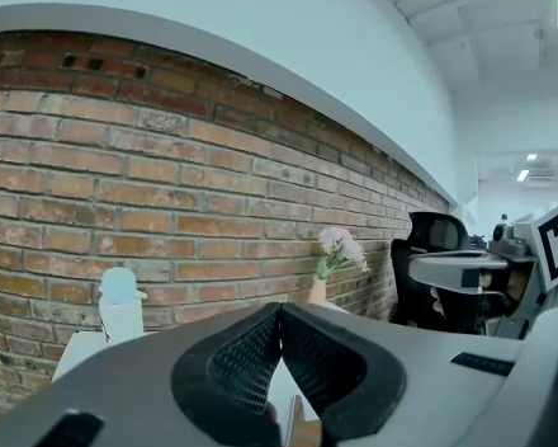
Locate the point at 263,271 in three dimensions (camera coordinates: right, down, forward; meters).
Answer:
(-0.046, 0.139, 0.552)

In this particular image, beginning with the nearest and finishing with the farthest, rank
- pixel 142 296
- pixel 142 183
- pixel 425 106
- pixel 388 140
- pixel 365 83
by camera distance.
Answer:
pixel 142 296 < pixel 142 183 < pixel 365 83 < pixel 388 140 < pixel 425 106

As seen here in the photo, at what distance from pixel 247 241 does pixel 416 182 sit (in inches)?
52.41

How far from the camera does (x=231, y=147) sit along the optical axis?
0.464 m

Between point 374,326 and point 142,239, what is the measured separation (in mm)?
453

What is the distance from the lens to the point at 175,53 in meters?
0.342

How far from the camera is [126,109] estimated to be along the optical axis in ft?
1.026

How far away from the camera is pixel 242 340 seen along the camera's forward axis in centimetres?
6.7

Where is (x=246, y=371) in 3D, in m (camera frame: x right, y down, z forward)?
(-0.013, 0.062, 0.069)

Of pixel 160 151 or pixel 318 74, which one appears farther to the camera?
pixel 318 74

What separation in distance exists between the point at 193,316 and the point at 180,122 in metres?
0.483

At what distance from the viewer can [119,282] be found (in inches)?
11.06

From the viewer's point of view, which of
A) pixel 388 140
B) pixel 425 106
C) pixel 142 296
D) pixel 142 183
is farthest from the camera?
pixel 425 106

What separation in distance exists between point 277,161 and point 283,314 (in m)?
0.504

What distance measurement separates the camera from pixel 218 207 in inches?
18.23

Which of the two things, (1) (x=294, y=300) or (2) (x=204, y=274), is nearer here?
(2) (x=204, y=274)

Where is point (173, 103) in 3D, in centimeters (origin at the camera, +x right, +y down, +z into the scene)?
(-25.0, -28.1, 36.8)

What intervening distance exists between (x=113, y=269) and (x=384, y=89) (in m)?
1.024

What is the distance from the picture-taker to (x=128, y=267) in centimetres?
35.7

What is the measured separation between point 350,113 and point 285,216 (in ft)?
1.291

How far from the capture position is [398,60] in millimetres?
697

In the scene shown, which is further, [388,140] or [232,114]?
[388,140]

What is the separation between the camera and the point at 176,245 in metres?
0.414
